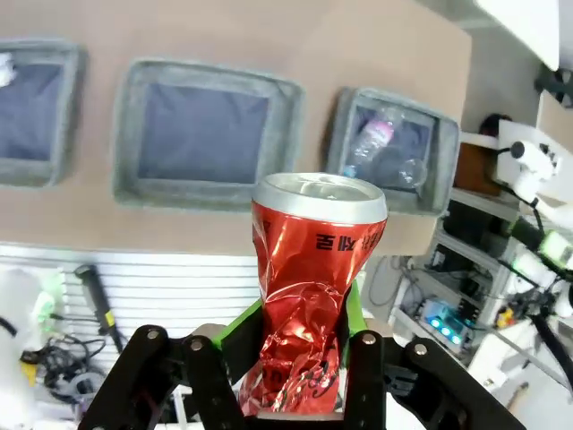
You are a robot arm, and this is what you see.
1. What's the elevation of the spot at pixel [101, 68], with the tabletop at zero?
0.0 centimetres.
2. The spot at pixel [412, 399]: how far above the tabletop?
50.8 centimetres.
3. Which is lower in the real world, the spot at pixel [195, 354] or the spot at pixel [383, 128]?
The spot at pixel [383, 128].
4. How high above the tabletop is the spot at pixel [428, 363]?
50.8 centimetres.
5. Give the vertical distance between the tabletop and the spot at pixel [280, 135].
2.1 centimetres.
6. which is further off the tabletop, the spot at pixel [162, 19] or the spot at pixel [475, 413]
The spot at pixel [475, 413].
